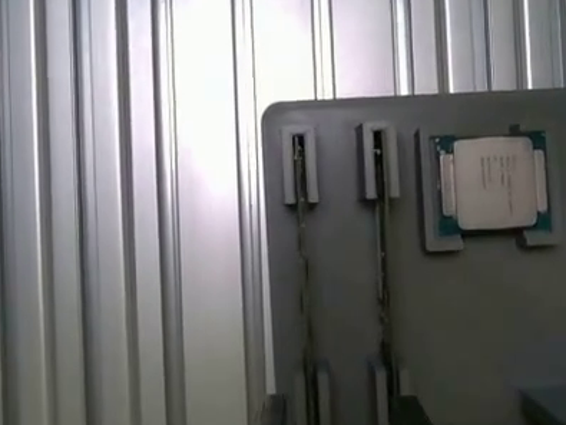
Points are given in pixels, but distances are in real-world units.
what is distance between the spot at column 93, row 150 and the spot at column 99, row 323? 8.5 centimetres.
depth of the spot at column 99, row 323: 27.8 centimetres.
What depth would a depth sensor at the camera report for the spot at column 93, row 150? 27.8 centimetres.
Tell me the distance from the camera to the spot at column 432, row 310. 27.0 centimetres.
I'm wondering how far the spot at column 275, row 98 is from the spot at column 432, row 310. 12.8 centimetres.
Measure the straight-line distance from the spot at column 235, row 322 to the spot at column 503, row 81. 17.9 centimetres.
